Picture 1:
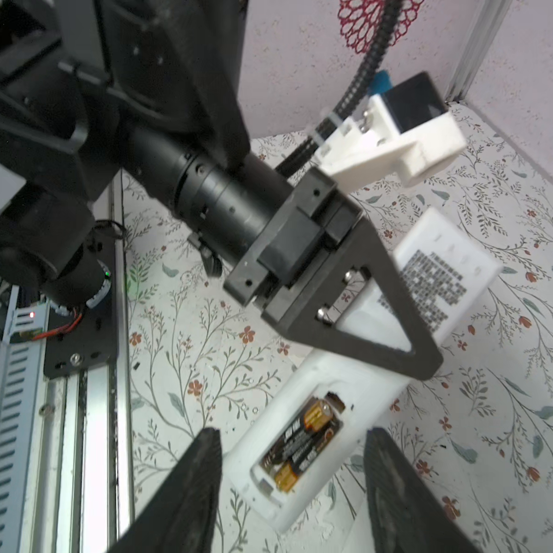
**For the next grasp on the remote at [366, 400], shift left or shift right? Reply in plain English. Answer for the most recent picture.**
The remote at [366, 400]? right.

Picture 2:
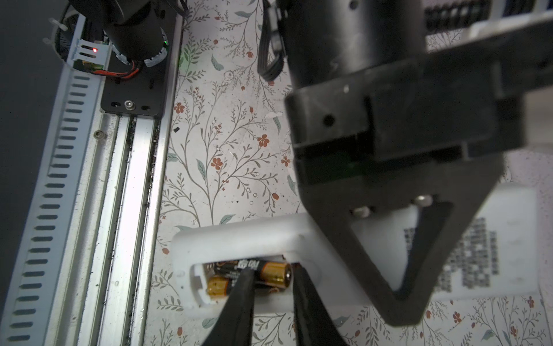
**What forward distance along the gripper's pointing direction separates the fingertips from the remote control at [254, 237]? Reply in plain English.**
Close to 1.3 centimeters.

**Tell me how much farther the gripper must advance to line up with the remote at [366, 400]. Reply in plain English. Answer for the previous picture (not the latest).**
5.3 centimeters.

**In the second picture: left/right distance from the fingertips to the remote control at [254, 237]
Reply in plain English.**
It's 0.9 centimeters to the left.

